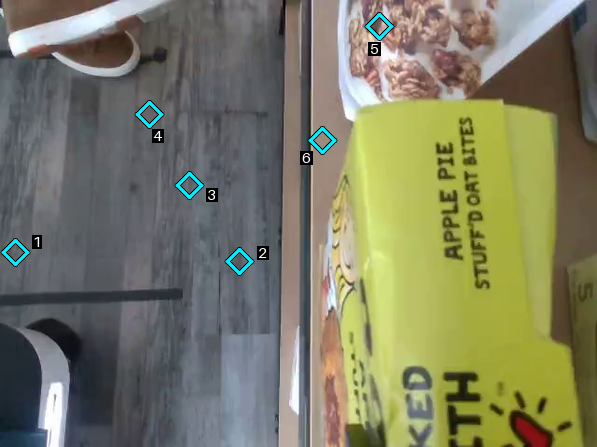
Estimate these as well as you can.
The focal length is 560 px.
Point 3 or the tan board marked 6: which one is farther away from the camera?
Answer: point 3
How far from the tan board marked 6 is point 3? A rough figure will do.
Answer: 0.79 m
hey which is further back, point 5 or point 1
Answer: point 1
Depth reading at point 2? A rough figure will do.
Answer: 1.02 m
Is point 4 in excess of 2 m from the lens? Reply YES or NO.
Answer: NO
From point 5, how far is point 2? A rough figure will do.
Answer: 0.80 m
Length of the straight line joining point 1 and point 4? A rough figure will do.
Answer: 0.35 m
